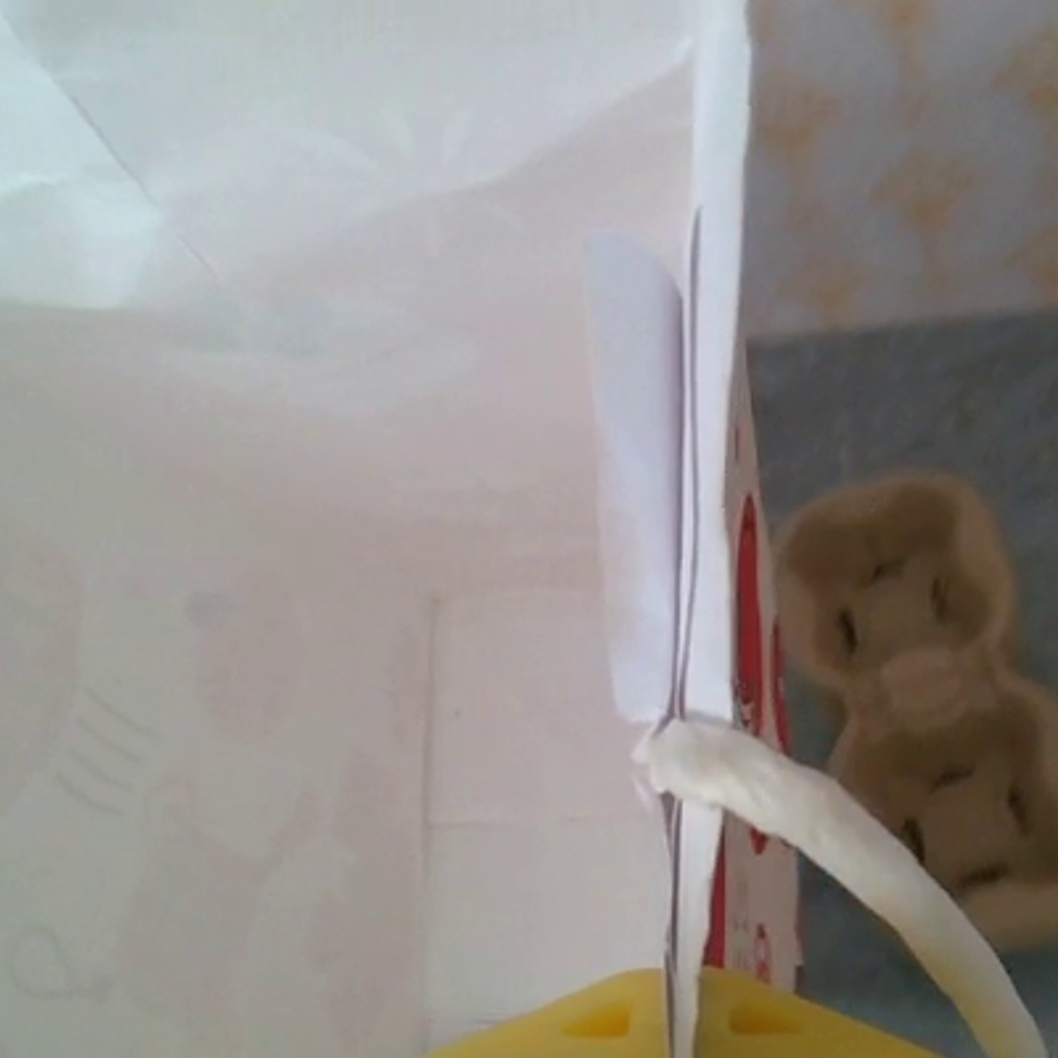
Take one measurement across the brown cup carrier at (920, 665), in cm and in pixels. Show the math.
Real size: about 22.0 cm
Endpoints: (847, 490), (1038, 946)
Size in the image = sqrt((1038 - 847)^2 + (946 - 490)^2) = 494 px
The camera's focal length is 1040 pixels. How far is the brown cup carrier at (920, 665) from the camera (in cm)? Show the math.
Depth = focal length * real size / size in the image = 1040 * 22.0 / 494 = 46.3 cm
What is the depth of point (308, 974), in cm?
26.8
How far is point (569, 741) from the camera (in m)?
0.329
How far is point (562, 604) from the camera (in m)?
0.337
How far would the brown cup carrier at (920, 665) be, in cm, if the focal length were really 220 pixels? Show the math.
Depth = focal length * real size / size in the image = 220 * 22.0 / 494 = 9.8 cm
